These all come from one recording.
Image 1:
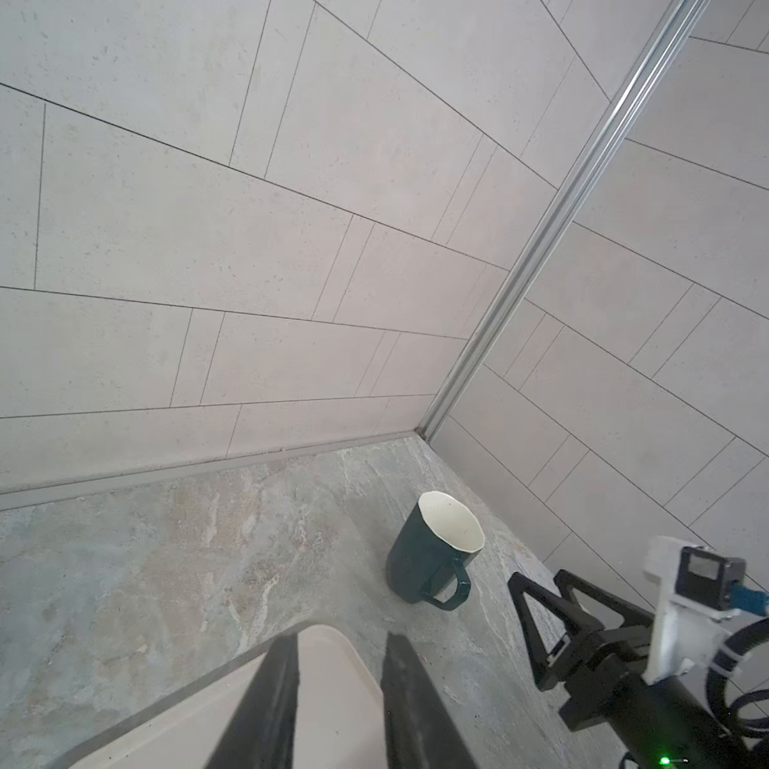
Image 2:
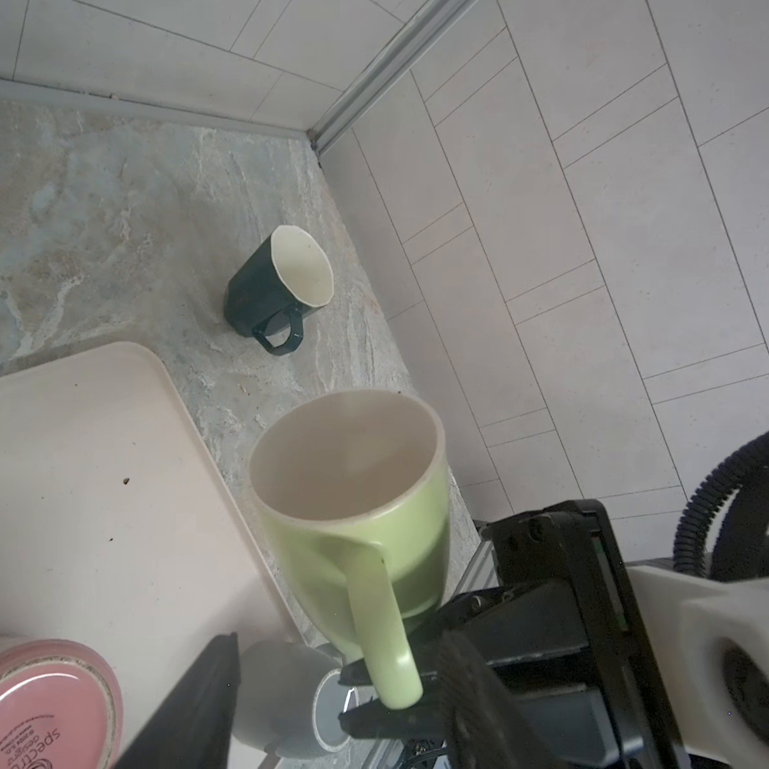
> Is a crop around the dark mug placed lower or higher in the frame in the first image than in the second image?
lower
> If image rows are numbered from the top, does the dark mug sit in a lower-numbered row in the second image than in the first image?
yes
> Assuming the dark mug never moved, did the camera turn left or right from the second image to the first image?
left
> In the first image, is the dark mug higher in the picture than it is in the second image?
no
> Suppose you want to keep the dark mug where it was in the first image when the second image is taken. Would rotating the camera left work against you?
no
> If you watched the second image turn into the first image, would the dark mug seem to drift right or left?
right
